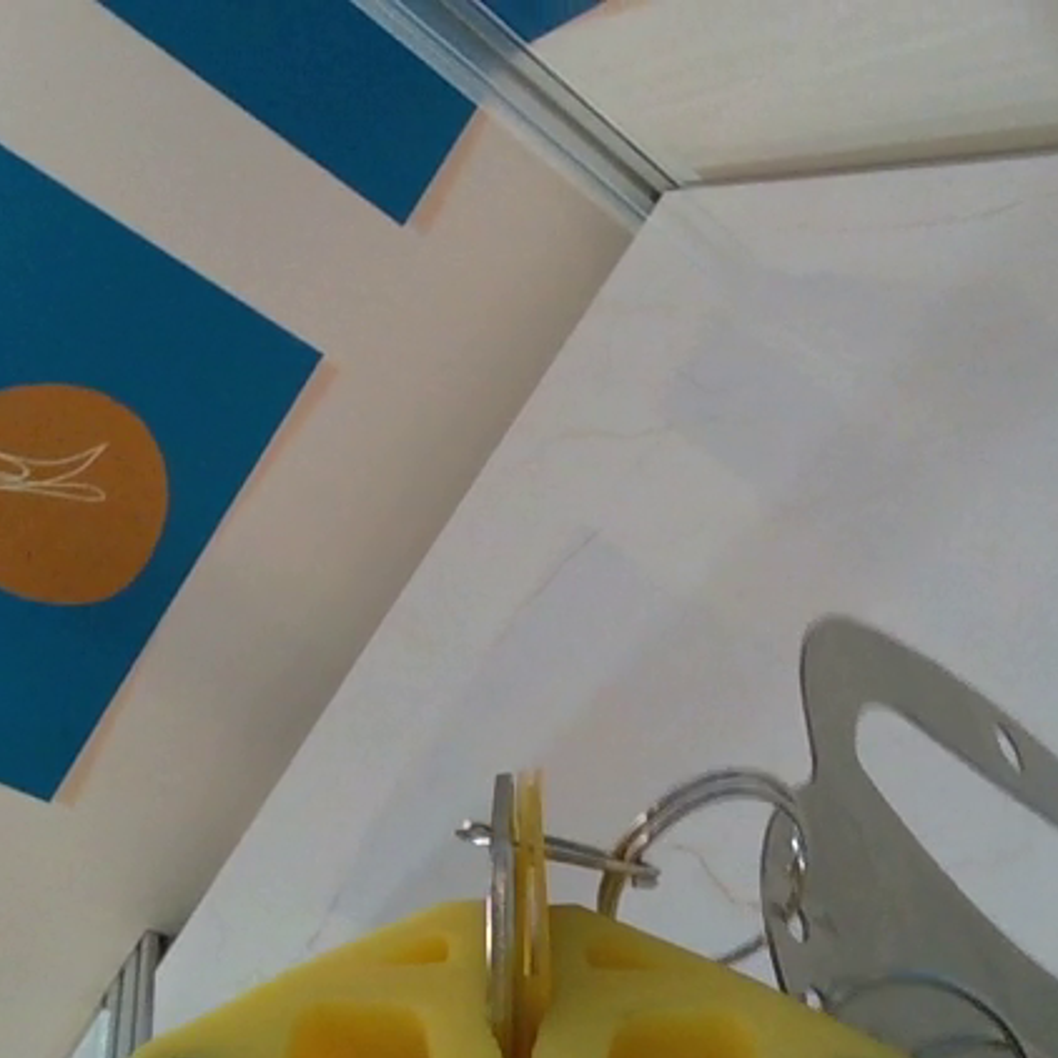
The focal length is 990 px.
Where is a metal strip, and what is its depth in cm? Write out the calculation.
Pixel: (597, 149)
Edge pixels: (499, 113), (540, 63)
Size in pixels = √((540 − 499)² + (113 − 63)²) = 65 px
Actual size ≈ 4.3 cm
Depth = focal length × actual size / size in pixels = 990 × 4.3 / 65 = 65.5 cm
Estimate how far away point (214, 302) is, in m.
0.694
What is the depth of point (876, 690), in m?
0.321
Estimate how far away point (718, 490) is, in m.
0.454
